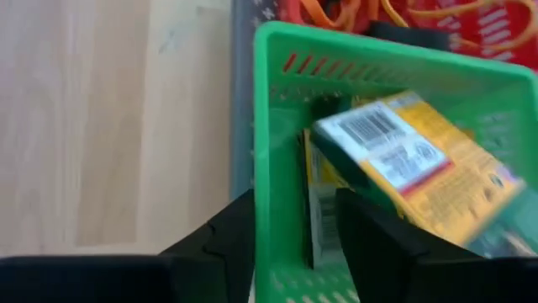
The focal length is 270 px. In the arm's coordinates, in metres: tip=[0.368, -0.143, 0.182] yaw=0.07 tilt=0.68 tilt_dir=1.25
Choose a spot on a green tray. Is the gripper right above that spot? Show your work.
Green tray: pixel (277, 100)
Going straight down, the gripper lands at: (228, 215)
Offset right in the picture ≈ 0.009 m
Offset up in the picture ≈ 0.067 m
Picture right, in the arm's axes = (cos(yaw), sin(yaw)) = (cos(0.07), sin(0.07)) = (0.998, 0.070)
Picture up, in the arm's axes = (-sin(yaw), cos(yaw)) = (-0.070, 0.998)
Move = offset right · picture right + offset up · picture up = 0.009 · (0.998, 0.070) + 0.067 · (-0.070, 0.998) = (0.004, 0.067) m
Target = tip + move = (0.368, -0.143) + (0.004, 0.067) = (0.372, -0.076) m
Distance to move = √(0.004² + 0.067²) = 0.067 m
Lined up (within 0.02 m)? 0.067 ≥ 0.02, so no
